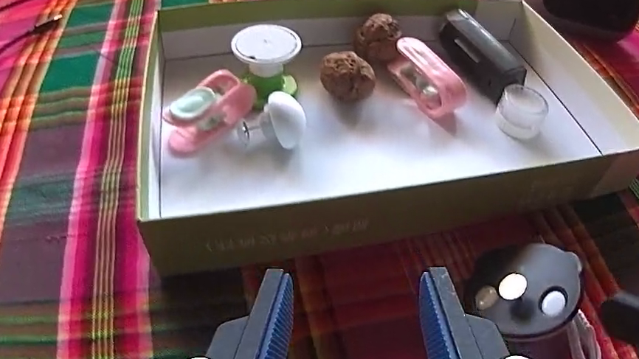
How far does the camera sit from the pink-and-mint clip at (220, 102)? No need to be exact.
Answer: 198 mm
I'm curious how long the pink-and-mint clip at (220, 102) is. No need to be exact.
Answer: 46 mm
